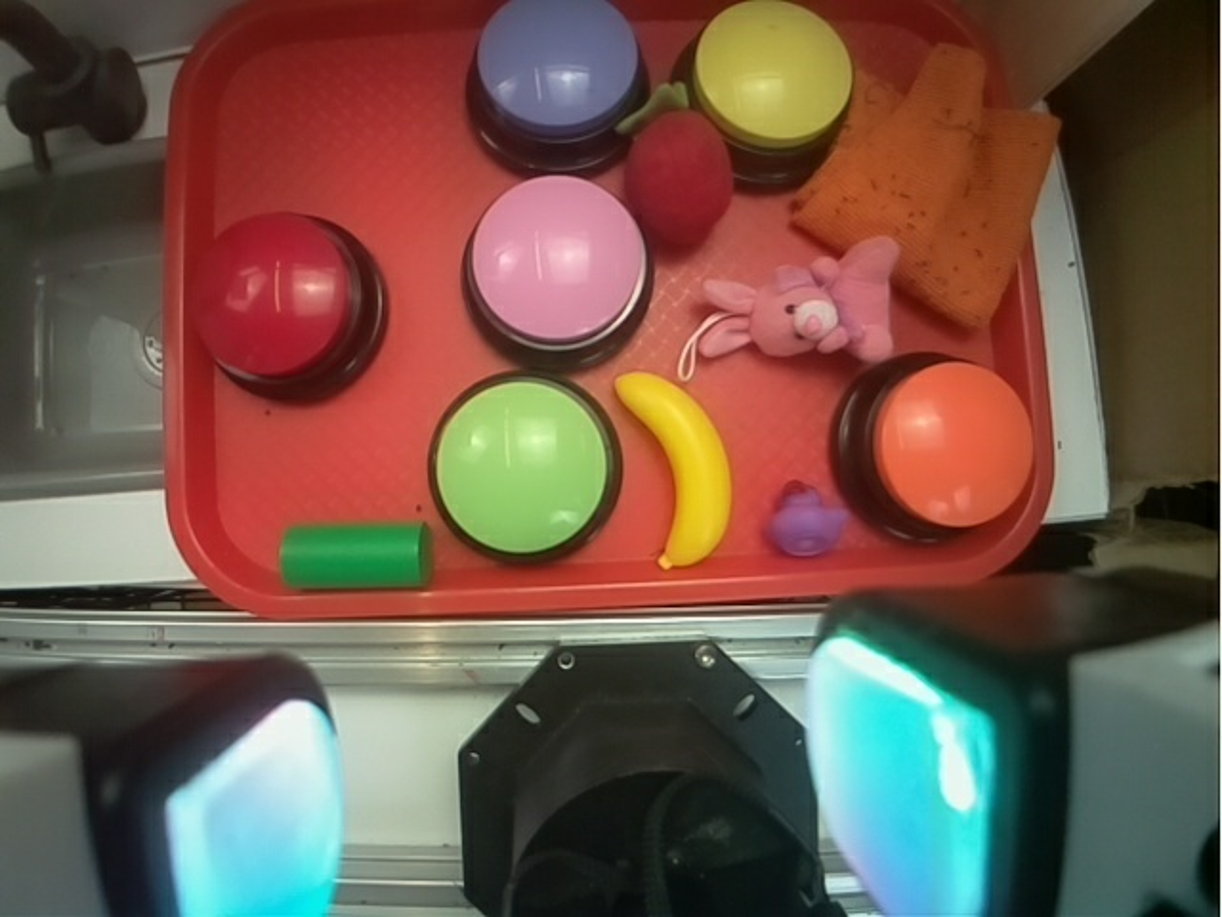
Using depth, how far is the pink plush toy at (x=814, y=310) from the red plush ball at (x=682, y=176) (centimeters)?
8.0
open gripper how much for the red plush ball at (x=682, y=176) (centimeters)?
4.7
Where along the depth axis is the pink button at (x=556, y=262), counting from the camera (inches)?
10.5
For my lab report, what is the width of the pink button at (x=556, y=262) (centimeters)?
8.0
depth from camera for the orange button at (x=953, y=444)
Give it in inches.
10.4
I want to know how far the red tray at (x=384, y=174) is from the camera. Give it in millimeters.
302
